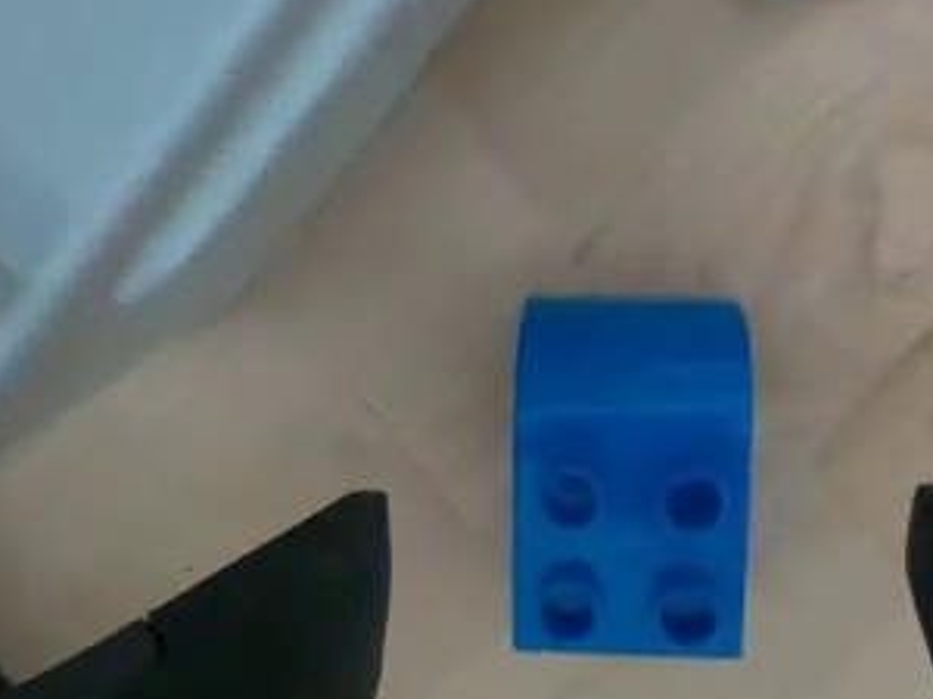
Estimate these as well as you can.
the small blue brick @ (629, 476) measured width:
3.1 centimeters
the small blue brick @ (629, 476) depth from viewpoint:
13.3 centimeters
